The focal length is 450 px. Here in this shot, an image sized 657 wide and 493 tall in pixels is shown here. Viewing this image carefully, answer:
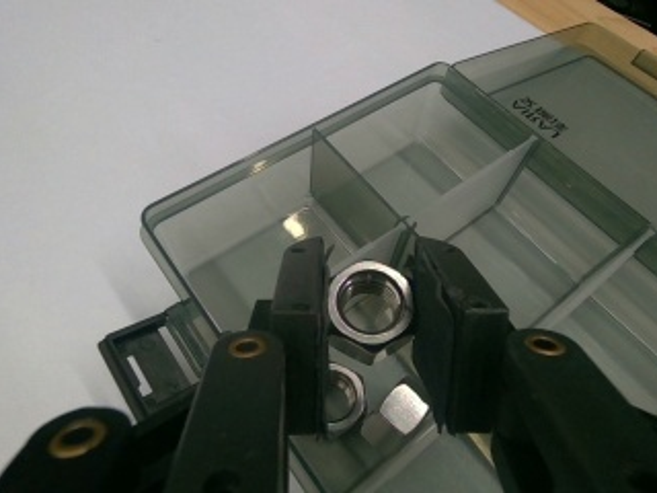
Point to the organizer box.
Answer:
(208, 218)

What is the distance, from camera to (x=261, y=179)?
0.507 ft

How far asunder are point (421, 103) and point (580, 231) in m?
0.08

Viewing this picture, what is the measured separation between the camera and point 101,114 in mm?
207

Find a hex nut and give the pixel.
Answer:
[366,302]

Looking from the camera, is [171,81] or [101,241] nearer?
[101,241]

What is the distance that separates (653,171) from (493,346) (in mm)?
191

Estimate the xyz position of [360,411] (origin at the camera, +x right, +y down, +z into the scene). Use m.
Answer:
(0.010, 0.051, 0.138)

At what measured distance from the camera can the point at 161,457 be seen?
0.208ft

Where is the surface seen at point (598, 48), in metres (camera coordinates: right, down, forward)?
(0.151, -0.111, 0.246)

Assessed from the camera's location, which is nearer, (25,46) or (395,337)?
(395,337)

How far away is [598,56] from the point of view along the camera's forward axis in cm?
24.5

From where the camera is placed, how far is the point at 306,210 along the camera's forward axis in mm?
182

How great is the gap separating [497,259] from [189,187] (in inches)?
4.72

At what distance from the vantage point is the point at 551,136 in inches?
8.06

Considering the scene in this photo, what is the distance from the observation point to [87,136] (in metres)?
0.20

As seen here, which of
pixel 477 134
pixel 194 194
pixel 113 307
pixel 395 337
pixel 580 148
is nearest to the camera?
pixel 395 337

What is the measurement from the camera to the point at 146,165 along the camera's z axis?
0.636 ft

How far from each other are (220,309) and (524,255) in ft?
0.40
